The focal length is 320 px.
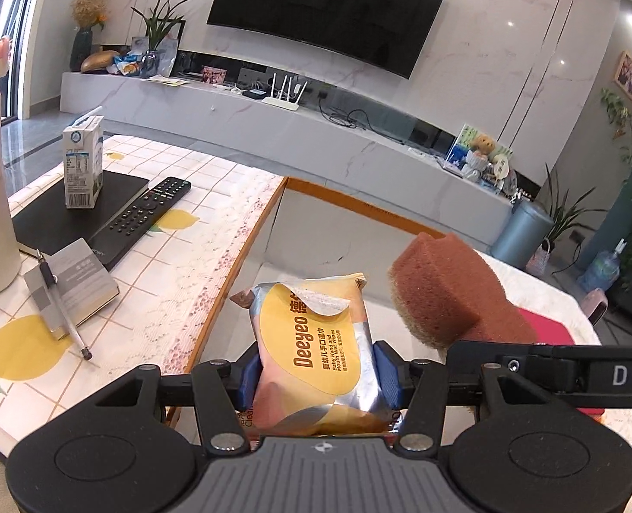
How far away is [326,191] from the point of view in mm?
310

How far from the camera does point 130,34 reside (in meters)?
1.488

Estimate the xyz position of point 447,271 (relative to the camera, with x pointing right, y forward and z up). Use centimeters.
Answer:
(6.1, 14.0, -0.7)

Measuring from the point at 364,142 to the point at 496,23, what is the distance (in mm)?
1139

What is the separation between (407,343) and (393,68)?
162.0 cm

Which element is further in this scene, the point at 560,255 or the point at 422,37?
the point at 560,255

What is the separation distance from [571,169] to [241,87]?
224.3 cm

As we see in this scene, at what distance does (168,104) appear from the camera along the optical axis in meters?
1.562

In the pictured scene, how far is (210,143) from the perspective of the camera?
1.681 m

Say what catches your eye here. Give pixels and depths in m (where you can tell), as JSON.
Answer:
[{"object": "tablecloth", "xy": [183, 281], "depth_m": 0.309}, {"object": "milk carton", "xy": [83, 162], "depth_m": 0.289}, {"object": "wet wipes pack", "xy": [311, 354]}, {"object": "open box", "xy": [252, 247]}, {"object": "TV remote", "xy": [149, 208], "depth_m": 0.366}, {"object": "pen", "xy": [58, 302], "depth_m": 0.209}]

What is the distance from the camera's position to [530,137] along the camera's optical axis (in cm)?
162.4

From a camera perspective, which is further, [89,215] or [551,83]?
[551,83]

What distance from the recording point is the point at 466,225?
5.783ft

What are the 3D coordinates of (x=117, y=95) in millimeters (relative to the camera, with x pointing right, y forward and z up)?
(-1221, 1526, 1004)

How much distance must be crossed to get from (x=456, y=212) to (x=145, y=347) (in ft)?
5.949

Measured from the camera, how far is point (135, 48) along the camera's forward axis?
1521 millimetres

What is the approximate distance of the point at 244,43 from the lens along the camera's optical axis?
1553 mm

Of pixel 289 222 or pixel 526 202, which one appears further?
pixel 526 202
